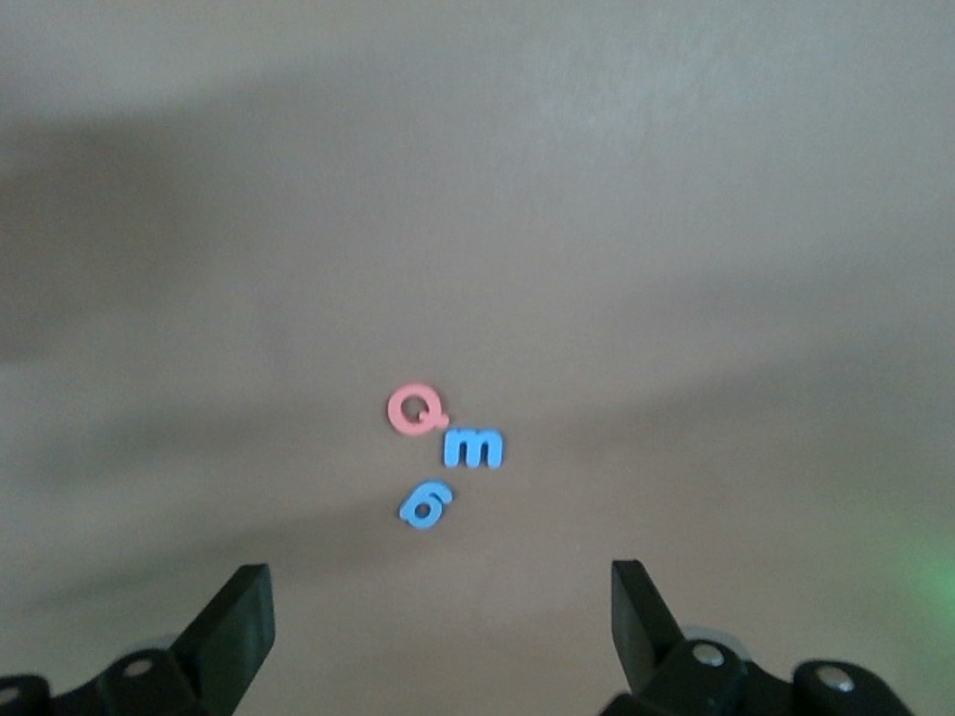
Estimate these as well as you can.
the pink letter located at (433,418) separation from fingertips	19.9 centimetres
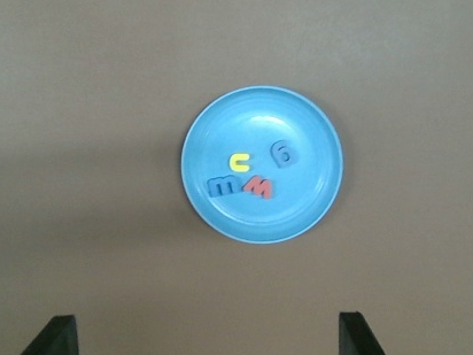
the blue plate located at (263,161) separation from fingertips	40.5 centimetres
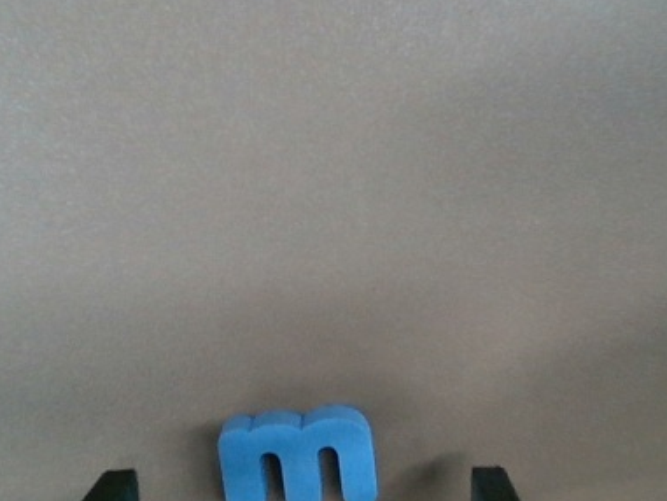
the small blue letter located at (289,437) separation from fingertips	1.4 centimetres
